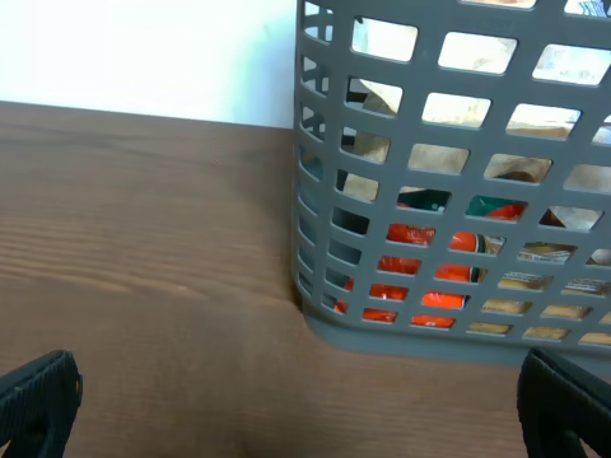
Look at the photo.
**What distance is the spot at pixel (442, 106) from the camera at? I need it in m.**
Approximately 0.188 m.

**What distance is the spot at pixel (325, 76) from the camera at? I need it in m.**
Approximately 0.193 m.

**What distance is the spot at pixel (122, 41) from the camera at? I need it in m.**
Approximately 0.532 m.

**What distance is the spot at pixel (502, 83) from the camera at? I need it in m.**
Approximately 0.164 m.

